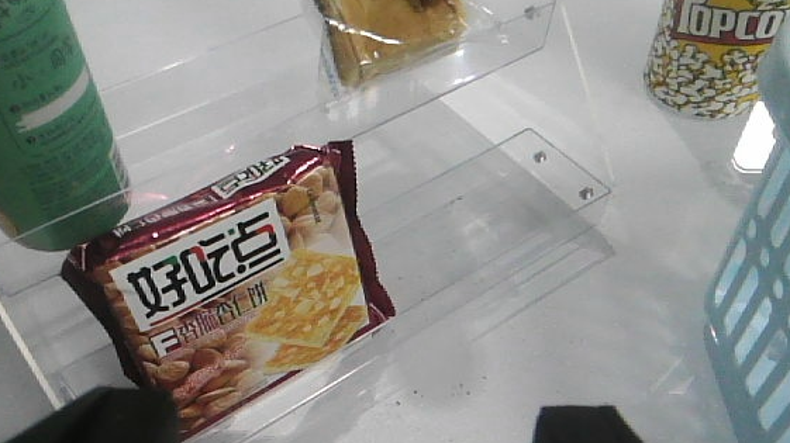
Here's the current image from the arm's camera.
the bread camera range (cm): 36.5
object width the brown-and-white snack packet (cm): 13.4
the brown-and-white snack packet or the green bottle nearer camera: green bottle
